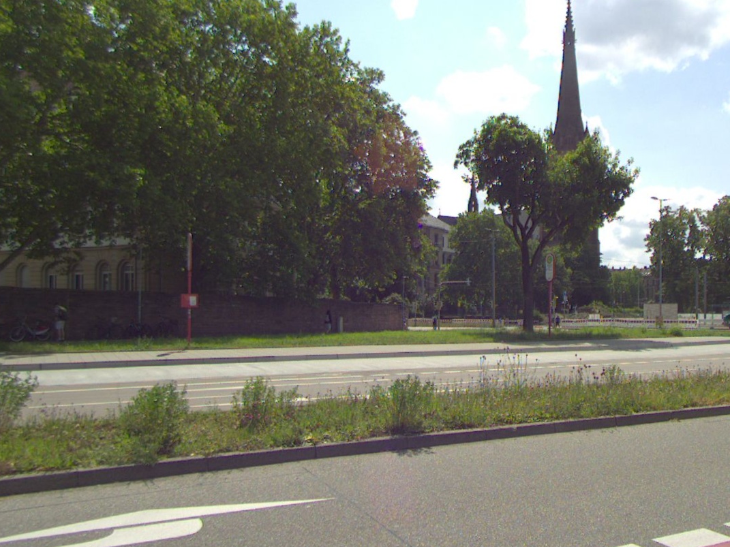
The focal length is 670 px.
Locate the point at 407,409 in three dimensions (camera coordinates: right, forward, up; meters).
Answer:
(0.46, 7.09, -1.39)

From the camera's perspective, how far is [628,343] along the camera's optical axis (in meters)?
25.6

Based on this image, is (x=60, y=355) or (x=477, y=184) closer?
(x=60, y=355)

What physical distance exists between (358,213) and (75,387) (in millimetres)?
31508

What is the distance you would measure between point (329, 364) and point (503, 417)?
34.0ft

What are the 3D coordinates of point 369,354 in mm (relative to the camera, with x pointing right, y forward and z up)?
(152, 20618, -2406)

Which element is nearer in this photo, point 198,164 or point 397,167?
point 198,164

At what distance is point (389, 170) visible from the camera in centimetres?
4623

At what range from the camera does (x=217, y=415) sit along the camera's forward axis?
7.51 metres

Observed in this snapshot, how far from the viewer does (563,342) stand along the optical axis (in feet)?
81.7

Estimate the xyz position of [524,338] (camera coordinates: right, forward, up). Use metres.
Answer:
(6.24, 25.66, -2.44)

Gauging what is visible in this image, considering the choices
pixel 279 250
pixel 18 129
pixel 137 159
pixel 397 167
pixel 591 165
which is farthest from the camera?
pixel 397 167

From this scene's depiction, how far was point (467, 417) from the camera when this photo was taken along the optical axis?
7.47 meters

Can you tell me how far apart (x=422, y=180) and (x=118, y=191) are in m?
23.7

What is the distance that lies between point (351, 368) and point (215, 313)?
23.8 m

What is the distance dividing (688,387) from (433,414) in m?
4.38

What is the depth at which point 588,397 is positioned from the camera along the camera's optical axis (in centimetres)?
850

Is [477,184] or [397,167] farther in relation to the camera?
[397,167]

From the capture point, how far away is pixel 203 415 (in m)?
7.52

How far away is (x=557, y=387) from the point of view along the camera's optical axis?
8961 mm

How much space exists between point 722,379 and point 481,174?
25.2 m

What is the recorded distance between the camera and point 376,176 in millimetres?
46443

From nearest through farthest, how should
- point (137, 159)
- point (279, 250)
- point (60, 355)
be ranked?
1. point (60, 355)
2. point (137, 159)
3. point (279, 250)
